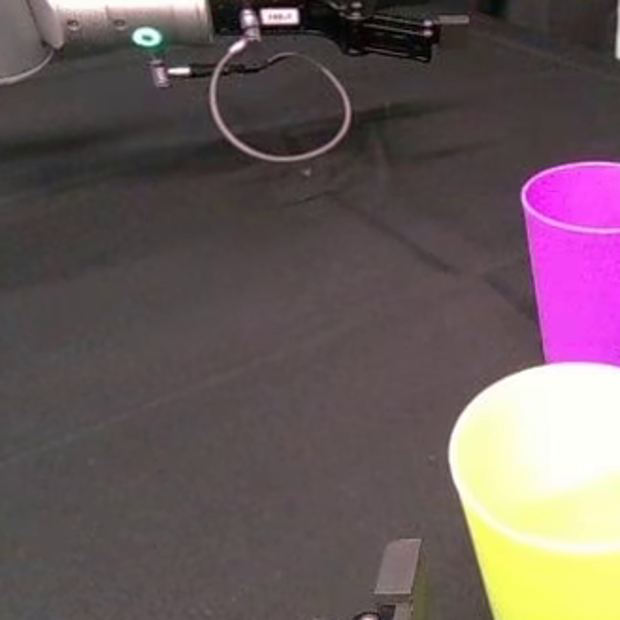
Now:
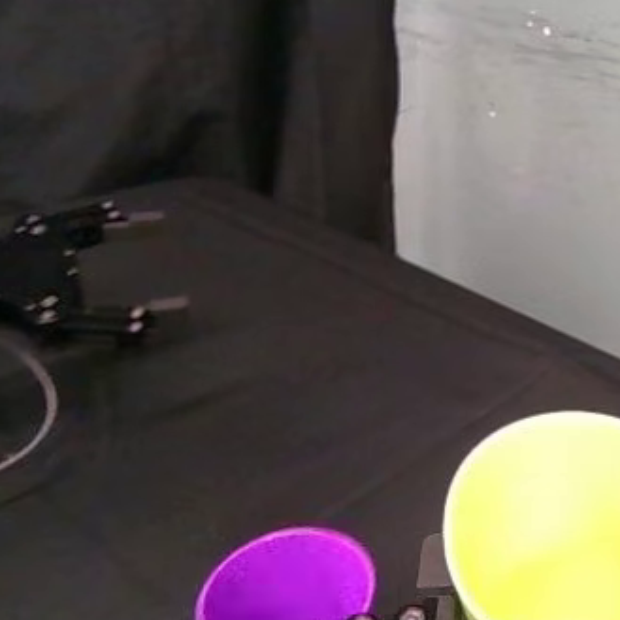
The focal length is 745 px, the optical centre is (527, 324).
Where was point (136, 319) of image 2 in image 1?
[427, 27]
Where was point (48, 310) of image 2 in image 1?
[356, 11]
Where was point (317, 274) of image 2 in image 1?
[555, 71]
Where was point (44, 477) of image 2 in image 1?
[335, 187]
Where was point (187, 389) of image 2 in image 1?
[447, 140]
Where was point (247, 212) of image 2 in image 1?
[484, 27]
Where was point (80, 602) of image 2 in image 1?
[377, 263]
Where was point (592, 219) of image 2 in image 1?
out of view
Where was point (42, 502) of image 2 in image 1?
[336, 201]
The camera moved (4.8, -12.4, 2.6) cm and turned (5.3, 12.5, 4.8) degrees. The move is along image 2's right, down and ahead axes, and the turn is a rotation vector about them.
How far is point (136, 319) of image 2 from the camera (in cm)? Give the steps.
In image 1: (427, 27)
Lens distortion: small
Corrected for the turn = (427, 27) rotated by (-5.3, -12.5, -4.8) degrees = (237, 106)
Parallax in y = 106 - 319 = -213 px
Pixels from centre = 106 - 324 = -218 px
Depth = (focal length * move down - pixels from centre * move ahead) / parallax = (745 * (-12.4) - (-218) * 2.6) / (-213) = (-9238 - (-566.8)) / (-213) = -8671.2 / (-213) = 40.7 cm
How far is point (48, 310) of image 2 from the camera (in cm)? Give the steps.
In image 1: (356, 11)
Lens distortion: too large to triangulate
Estimated depth ≈ 39.1 cm
